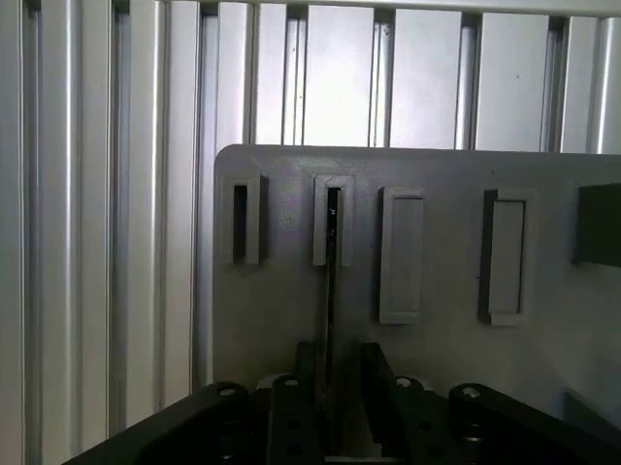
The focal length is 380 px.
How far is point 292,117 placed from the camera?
17.5 centimetres

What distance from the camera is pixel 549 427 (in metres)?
0.08

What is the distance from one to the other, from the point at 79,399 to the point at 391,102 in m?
0.20

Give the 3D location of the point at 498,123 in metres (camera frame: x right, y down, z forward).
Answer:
(0.086, -0.052, 0.173)

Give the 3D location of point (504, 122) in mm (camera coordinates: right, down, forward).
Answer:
(89, -52, 173)

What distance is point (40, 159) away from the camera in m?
0.18

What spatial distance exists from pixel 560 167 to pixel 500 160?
0.03 meters

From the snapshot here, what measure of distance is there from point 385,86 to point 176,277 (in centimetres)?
13.1

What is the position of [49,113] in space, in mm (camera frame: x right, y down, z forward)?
(-120, -57, 174)

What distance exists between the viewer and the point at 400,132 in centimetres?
17.4

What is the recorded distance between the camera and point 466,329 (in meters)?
0.17

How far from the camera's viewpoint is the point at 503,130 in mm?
173

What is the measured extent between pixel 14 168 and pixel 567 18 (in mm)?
264

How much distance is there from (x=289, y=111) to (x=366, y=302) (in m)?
0.09

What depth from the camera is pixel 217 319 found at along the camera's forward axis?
0.17m

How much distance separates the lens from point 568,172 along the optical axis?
0.549 feet

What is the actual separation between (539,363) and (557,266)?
0.146 feet

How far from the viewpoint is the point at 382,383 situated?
0.11 metres
